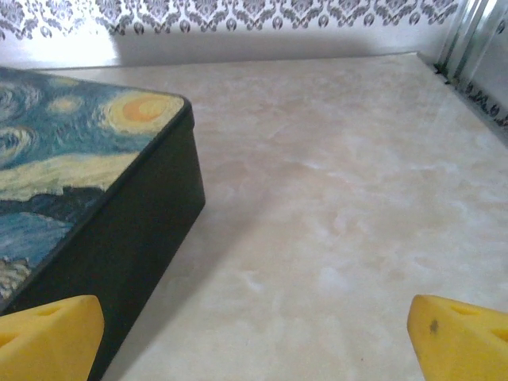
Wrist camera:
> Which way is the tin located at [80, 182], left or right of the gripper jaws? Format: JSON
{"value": "left"}
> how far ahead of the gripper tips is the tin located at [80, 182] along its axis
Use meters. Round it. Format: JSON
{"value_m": 0.06}
